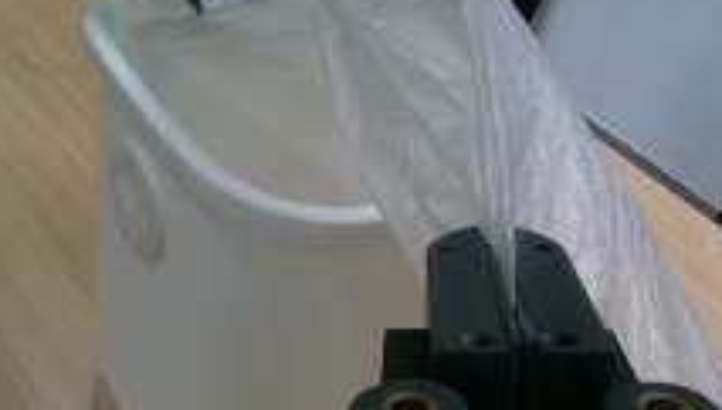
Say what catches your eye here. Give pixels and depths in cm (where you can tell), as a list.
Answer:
- bin (222,299): 20.1 cm
- film (455,79)

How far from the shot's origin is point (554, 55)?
2.016 metres

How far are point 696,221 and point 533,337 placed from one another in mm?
537

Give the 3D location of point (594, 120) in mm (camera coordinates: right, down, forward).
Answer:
(647, -233, 1997)

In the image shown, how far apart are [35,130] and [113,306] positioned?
20.9cm

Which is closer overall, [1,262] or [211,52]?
[211,52]

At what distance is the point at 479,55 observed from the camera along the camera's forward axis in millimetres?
152

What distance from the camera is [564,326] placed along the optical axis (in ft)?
0.262

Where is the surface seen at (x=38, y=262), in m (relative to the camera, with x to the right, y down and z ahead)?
(-0.147, 0.027, 0.350)

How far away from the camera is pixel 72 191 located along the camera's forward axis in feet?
1.300

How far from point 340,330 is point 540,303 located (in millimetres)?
122

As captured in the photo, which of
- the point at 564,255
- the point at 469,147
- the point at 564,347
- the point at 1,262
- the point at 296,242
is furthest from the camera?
the point at 1,262

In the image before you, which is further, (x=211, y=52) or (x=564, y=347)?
(x=211, y=52)

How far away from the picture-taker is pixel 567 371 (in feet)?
0.246

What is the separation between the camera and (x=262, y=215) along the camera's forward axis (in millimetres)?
172

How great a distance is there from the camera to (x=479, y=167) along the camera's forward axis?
0.432 ft

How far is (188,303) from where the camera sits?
0.695ft

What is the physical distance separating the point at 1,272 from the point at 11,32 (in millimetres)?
227
